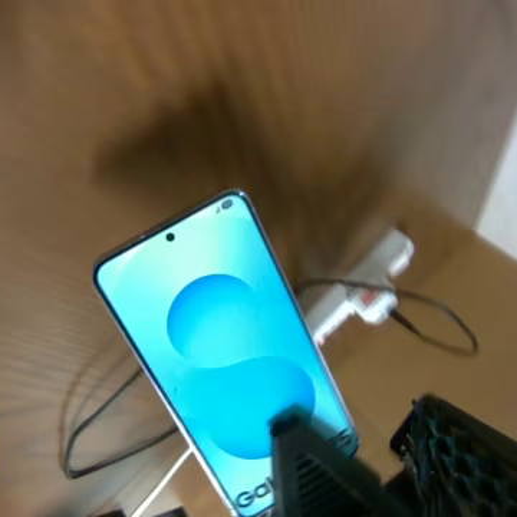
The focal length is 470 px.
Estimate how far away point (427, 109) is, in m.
0.39
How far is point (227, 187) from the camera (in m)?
0.28
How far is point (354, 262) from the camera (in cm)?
54.4
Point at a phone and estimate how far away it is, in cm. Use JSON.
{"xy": [190, 282], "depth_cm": 18.4}
